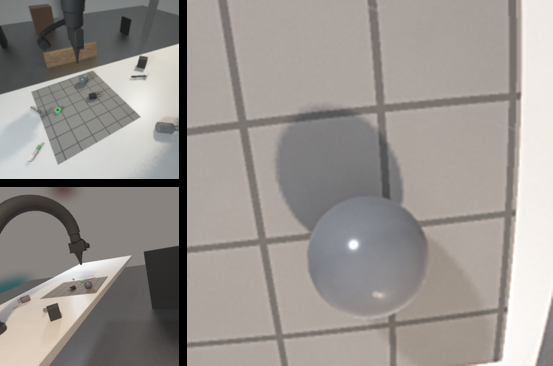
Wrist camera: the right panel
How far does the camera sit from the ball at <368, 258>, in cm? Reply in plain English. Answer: The camera is separated from the ball at <368, 258> by 19.4 centimeters.
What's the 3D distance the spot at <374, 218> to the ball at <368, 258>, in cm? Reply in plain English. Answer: The estimated distance from the ball at <368, 258> to the spot at <374, 218> is 1.4 centimeters.
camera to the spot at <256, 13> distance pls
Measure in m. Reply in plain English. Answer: The camera is separated from the spot at <256, 13> by 0.194 meters.
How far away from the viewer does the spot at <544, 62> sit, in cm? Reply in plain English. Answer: The z-distance from the camera to the spot at <544, 62> is 21.4 centimeters.
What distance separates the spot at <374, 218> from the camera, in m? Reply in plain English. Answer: Measured from the camera, the spot at <374, 218> is 0.200 meters away.
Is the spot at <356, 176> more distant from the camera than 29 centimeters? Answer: no
